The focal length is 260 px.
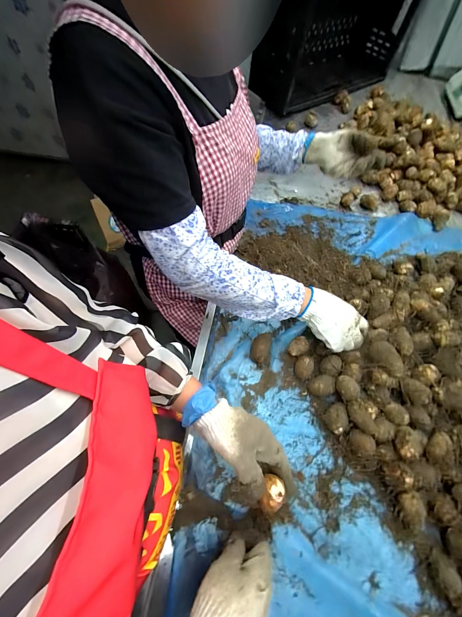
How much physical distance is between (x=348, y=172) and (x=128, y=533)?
737mm

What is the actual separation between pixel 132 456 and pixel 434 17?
5.662 feet

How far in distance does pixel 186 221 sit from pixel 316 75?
4.332 ft

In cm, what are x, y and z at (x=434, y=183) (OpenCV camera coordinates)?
(58.0, -35.7, 76.5)

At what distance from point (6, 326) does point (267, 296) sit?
1.140 feet

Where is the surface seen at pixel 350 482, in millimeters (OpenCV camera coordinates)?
(203, 294, 456)

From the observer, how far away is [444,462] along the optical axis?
422 millimetres

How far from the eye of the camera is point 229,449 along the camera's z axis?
326 mm

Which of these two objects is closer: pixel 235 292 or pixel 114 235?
pixel 235 292

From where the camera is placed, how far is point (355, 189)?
78.5cm

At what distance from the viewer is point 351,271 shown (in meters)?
0.64

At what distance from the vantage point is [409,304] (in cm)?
54.7

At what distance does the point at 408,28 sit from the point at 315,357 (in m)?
1.43

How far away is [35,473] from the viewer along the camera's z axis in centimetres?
17.9

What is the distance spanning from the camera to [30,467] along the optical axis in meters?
0.18

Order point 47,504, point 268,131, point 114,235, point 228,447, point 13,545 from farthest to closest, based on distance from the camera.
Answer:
point 114,235, point 268,131, point 228,447, point 47,504, point 13,545

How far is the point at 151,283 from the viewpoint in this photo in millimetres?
589

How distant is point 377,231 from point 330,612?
76.7 cm

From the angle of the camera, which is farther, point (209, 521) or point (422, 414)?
point (422, 414)

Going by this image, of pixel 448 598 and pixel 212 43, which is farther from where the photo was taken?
pixel 212 43

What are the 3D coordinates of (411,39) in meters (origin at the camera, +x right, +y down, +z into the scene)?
(0.742, -1.108, 1.101)

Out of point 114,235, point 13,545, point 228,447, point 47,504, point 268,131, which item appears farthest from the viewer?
point 114,235

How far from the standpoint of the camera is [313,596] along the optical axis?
0.39 meters
